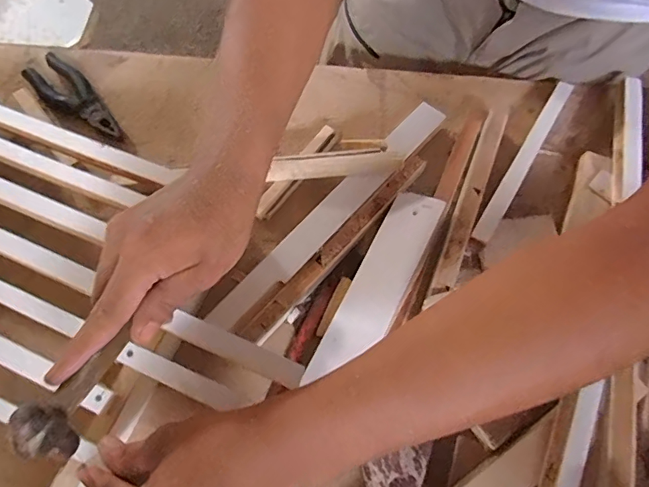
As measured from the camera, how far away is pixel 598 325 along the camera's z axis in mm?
261

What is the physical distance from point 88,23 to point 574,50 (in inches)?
22.12

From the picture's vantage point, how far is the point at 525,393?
0.260m

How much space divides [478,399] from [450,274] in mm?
164

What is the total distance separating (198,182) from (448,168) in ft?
0.928

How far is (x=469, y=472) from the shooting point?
0.350 metres

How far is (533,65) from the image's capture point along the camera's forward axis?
53.8 centimetres

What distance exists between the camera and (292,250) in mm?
422

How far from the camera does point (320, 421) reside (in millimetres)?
259

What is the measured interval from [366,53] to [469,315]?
436 mm

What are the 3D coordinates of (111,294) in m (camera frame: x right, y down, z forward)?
(-0.129, 0.031, 0.269)

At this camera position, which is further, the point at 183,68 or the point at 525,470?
the point at 183,68

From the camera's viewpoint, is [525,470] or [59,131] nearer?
[525,470]

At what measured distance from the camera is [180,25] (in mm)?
1582

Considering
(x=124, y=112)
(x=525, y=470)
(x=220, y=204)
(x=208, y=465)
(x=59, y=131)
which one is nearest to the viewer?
(x=208, y=465)

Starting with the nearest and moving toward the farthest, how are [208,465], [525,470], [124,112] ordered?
[208,465] < [525,470] < [124,112]

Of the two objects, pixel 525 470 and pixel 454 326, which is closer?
pixel 454 326

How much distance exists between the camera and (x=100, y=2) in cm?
156.3

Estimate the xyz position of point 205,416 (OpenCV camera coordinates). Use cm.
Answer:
(-7.3, 10.5, 27.6)

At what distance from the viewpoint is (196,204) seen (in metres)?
0.288

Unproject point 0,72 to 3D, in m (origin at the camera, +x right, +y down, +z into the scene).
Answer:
(-0.376, -0.198, 0.507)

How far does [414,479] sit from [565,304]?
0.575ft

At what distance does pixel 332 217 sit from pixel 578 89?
0.327 meters
